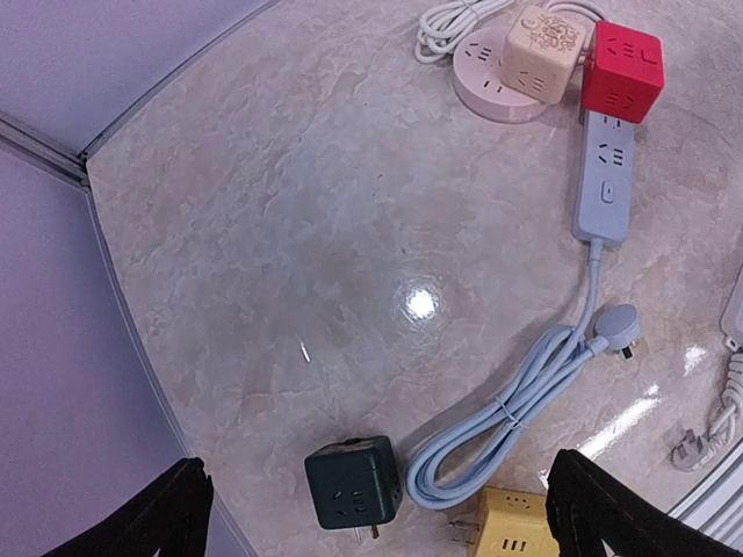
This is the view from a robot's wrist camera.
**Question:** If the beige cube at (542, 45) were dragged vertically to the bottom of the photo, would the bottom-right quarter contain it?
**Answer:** yes

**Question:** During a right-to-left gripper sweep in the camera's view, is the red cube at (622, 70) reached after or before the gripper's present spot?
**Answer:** before

